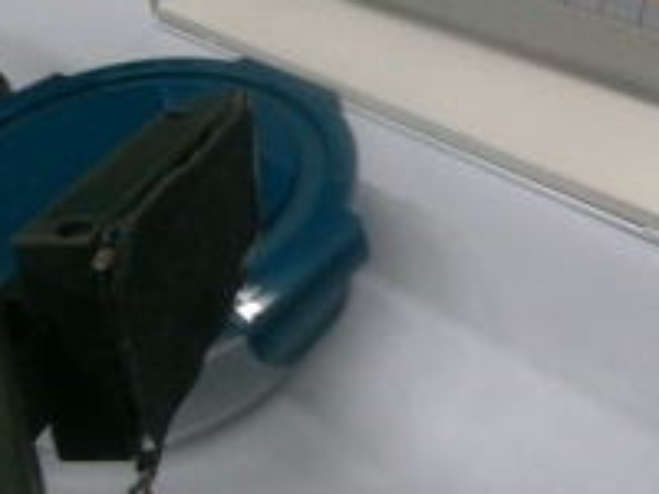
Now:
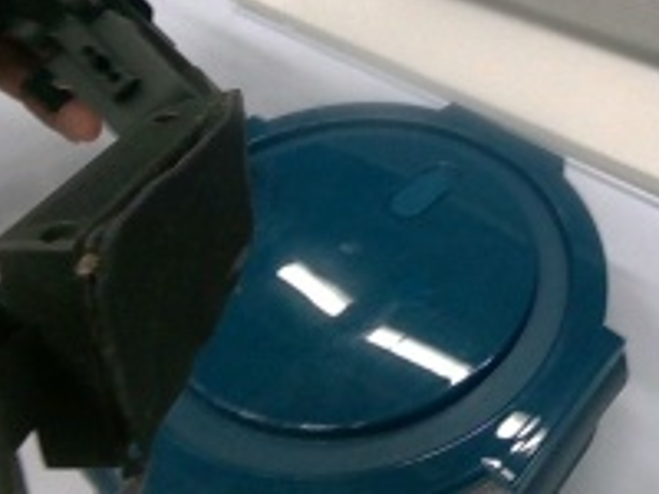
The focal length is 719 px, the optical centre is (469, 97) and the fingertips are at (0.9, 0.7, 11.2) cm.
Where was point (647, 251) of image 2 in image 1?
[553, 247]
